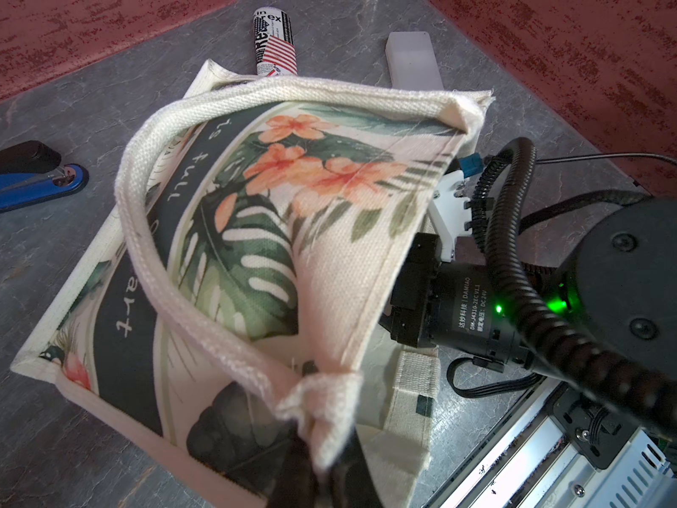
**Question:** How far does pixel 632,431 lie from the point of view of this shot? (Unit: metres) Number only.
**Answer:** 0.327

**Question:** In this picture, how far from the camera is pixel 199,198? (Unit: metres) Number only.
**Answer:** 0.149

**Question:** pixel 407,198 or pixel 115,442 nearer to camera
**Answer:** pixel 407,198

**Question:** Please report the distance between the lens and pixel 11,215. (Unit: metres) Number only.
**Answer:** 0.333

